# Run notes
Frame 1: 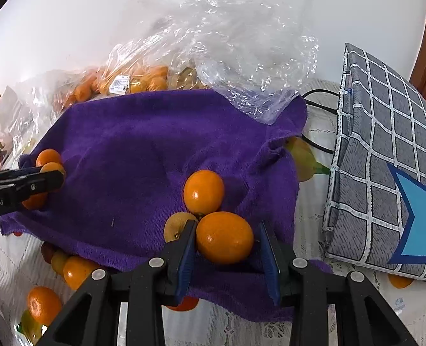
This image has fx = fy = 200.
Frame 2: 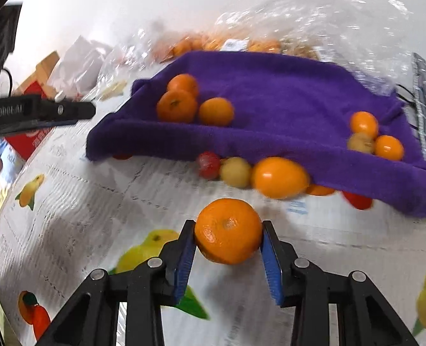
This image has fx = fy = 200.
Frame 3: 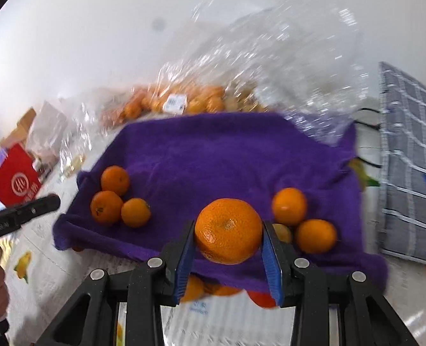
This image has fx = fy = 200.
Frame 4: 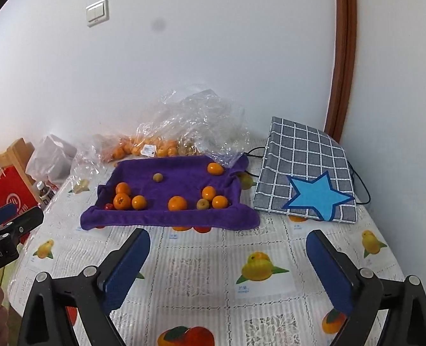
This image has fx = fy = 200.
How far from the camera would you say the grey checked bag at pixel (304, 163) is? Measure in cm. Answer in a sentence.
In this image, the depth of the grey checked bag at pixel (304, 163) is roughly 48cm.

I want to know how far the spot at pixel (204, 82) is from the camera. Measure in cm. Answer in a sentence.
The camera is separated from the spot at pixel (204, 82) by 59cm.

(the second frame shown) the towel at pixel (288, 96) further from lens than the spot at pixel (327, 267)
yep

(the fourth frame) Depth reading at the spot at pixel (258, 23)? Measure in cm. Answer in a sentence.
From where the picture was taken, the spot at pixel (258, 23) is about 46cm away.

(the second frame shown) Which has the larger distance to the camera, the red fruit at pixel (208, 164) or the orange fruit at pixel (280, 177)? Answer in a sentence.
Depth comparison of the red fruit at pixel (208, 164) and the orange fruit at pixel (280, 177): the farther is the red fruit.

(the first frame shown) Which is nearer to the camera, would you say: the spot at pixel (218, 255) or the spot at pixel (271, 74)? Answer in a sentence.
In the depth comparison of the spot at pixel (218, 255) and the spot at pixel (271, 74), the closer one is the spot at pixel (218, 255).

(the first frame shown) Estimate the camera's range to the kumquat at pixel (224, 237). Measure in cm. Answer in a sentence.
In camera coordinates, the kumquat at pixel (224, 237) has a depth of 10cm.

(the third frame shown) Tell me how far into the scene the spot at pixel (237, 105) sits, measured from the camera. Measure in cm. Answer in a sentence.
The estimated depth of the spot at pixel (237, 105) from the camera is 31cm.

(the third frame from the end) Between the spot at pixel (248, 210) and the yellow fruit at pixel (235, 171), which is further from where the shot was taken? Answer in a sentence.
Ranking the yellow fruit at pixel (235, 171) and the spot at pixel (248, 210) by depth, the farther comes out as the yellow fruit at pixel (235, 171).

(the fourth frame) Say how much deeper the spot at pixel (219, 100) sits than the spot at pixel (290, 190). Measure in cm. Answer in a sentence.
The offset in depth of the spot at pixel (219, 100) relative to the spot at pixel (290, 190) is 16cm.

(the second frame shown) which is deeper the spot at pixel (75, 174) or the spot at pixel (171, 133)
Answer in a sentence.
Comparing how far the spot at pixel (75, 174) and the spot at pixel (171, 133) are from the camera, the farther is the spot at pixel (75, 174).

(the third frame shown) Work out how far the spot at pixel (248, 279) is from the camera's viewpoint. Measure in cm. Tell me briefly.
The depth of the spot at pixel (248, 279) is 13cm.

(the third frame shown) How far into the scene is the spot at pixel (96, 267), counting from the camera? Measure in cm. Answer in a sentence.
In camera coordinates, the spot at pixel (96, 267) has a depth of 19cm.

